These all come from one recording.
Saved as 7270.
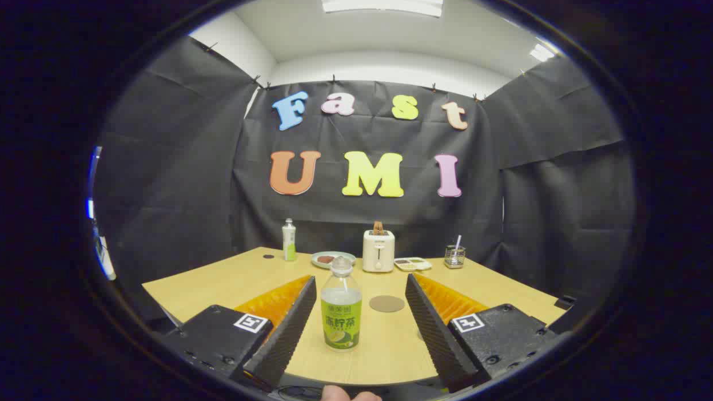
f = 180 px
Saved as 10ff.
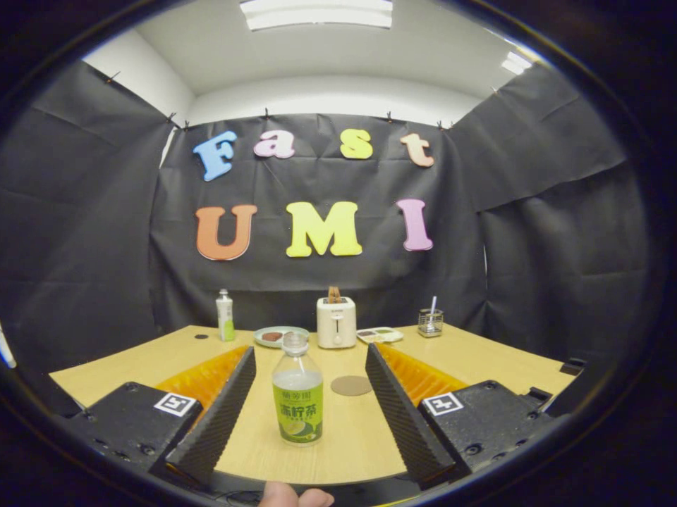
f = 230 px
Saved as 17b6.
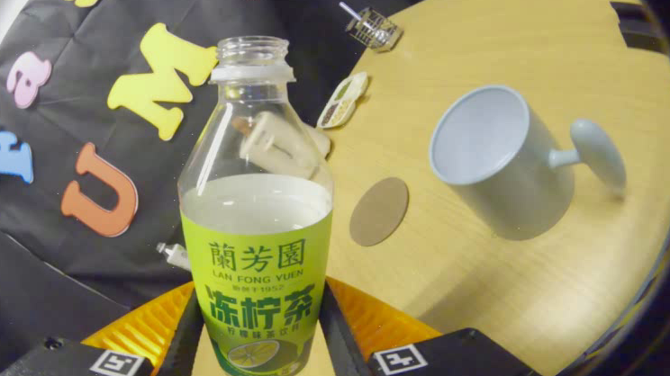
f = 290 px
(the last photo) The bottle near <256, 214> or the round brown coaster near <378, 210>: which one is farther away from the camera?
The round brown coaster

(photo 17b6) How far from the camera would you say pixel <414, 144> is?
Approximately 354 millimetres

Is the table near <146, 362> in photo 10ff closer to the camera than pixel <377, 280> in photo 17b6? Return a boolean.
False

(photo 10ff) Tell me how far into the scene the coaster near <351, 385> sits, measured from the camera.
Approximately 393 millimetres

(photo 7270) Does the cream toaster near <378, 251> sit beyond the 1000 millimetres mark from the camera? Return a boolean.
False

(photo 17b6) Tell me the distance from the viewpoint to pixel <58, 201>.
Approximately 664 millimetres

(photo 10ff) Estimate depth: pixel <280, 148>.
Approximately 1093 millimetres

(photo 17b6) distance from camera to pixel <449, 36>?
Approximately 396 millimetres

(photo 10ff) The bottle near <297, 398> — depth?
Approximately 188 millimetres

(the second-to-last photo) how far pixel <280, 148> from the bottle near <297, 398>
Approximately 1261 millimetres

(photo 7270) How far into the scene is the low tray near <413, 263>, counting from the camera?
Approximately 736 millimetres

